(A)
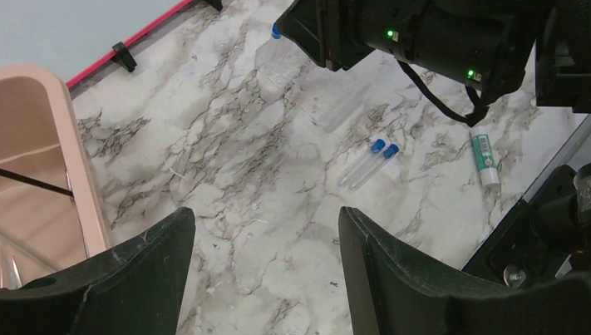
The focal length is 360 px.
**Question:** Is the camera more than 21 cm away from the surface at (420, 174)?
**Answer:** yes

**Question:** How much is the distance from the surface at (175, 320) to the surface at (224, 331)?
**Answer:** about 26.6 cm

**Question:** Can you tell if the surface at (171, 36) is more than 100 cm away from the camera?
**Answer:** no

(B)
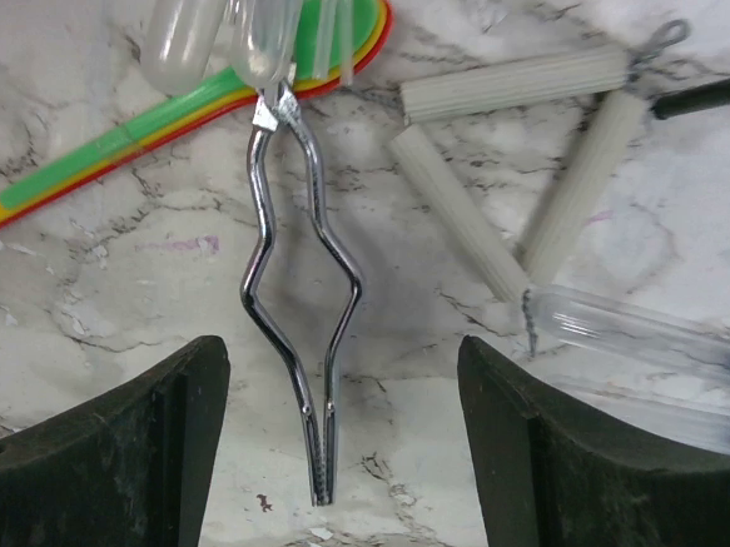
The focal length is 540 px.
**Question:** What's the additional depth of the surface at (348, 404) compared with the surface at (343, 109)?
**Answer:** about 3.9 cm

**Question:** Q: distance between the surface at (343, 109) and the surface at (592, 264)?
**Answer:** about 8.6 cm

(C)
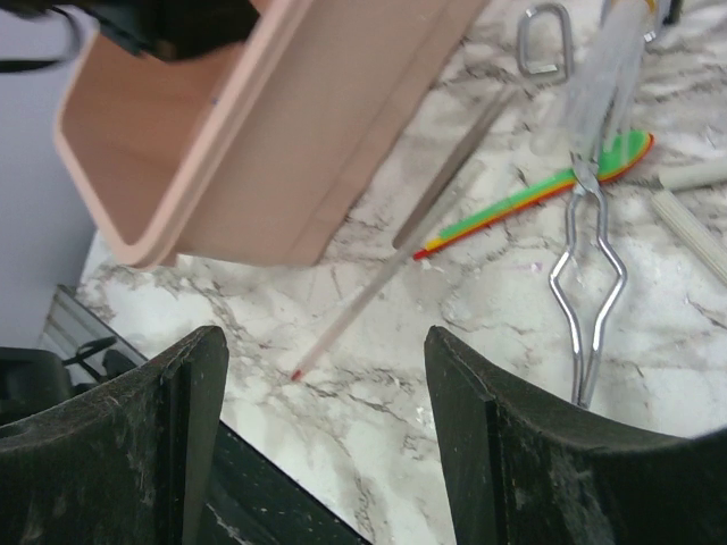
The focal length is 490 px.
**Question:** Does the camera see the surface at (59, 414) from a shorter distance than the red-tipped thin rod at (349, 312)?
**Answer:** yes

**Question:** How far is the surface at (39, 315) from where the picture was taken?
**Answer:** about 64.5 cm

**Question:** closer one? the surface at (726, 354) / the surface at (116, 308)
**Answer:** the surface at (726, 354)

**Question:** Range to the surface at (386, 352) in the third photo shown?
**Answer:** about 32.5 cm

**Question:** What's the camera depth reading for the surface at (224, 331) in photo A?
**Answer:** about 35.8 cm

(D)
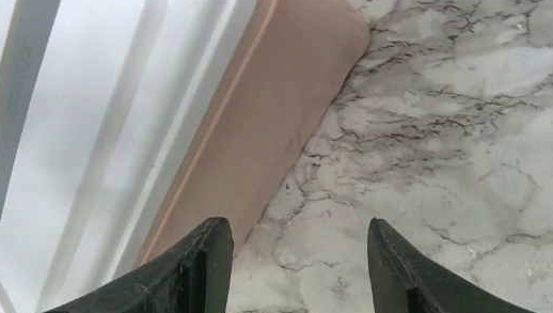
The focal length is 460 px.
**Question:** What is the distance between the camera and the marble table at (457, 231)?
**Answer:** about 27.1 cm

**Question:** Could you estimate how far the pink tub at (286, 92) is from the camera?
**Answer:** about 24.7 cm

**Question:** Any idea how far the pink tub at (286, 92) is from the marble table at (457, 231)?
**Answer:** about 13.3 cm

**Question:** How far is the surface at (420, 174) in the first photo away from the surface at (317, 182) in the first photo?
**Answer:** about 13.5 cm

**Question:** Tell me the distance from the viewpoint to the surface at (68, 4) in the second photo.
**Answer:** about 14.0 cm

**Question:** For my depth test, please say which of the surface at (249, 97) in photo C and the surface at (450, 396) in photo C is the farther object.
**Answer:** the surface at (249, 97) in photo C

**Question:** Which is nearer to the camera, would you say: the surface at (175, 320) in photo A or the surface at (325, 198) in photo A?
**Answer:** the surface at (175, 320) in photo A

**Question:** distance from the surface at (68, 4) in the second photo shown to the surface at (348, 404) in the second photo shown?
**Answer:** about 14.3 cm

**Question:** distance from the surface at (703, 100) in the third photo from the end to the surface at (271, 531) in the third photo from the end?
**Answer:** about 20.3 cm

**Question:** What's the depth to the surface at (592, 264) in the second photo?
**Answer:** about 16.2 cm

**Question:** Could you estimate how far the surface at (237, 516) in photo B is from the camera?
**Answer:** about 21.1 cm

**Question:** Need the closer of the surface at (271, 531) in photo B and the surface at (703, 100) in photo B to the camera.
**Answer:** the surface at (703, 100) in photo B

